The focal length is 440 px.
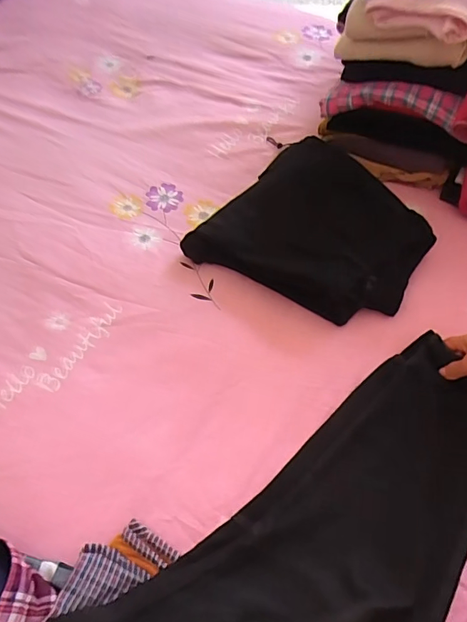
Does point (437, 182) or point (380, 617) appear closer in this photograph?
point (380, 617)

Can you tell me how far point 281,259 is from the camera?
68.4cm

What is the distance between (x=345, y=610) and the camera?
0.491 m

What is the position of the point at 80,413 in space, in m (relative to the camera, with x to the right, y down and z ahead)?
(-0.219, 0.147, 0.625)

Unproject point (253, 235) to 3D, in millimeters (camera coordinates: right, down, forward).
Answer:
(32, -120, 696)

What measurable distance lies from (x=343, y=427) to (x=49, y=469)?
0.409 meters

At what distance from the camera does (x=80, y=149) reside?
2.784 ft

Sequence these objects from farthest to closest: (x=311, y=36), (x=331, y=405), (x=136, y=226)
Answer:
(x=311, y=36) > (x=136, y=226) > (x=331, y=405)

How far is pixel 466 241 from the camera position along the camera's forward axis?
2.387 ft

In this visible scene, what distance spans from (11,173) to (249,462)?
67.1 cm

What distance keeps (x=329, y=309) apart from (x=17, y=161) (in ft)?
2.106

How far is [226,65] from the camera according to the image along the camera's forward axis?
37.42 inches

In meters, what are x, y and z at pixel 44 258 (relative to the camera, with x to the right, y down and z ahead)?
(-0.321, -0.089, 0.743)

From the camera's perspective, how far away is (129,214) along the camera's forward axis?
0.792m

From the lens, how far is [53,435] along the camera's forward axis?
61.1 cm

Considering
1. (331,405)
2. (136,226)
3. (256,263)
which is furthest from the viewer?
(136,226)

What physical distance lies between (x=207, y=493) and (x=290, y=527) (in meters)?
0.117

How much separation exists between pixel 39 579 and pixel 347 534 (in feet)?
1.231

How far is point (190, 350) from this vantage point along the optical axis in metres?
0.671

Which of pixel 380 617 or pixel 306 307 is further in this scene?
pixel 306 307

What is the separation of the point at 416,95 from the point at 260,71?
38.2 cm

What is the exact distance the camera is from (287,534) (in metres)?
0.541

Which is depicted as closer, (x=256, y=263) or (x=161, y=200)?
(x=256, y=263)
